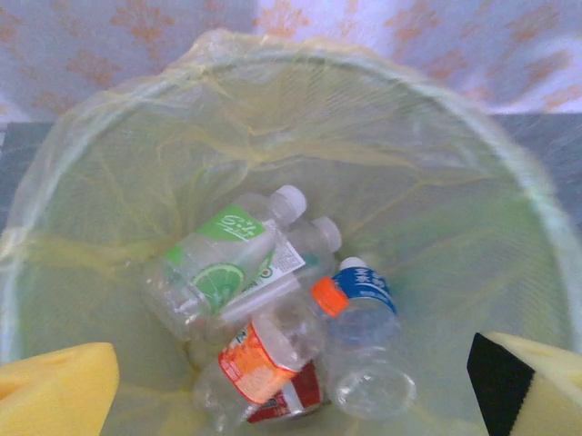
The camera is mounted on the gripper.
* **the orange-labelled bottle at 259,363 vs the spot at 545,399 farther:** orange-labelled bottle at 259,363
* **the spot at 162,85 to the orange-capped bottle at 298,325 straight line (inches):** 8.0
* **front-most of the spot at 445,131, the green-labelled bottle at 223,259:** spot at 445,131
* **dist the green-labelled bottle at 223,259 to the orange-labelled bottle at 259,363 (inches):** 3.5
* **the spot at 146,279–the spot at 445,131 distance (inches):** 8.7
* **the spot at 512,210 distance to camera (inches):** 7.4
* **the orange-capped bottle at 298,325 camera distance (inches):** 11.4
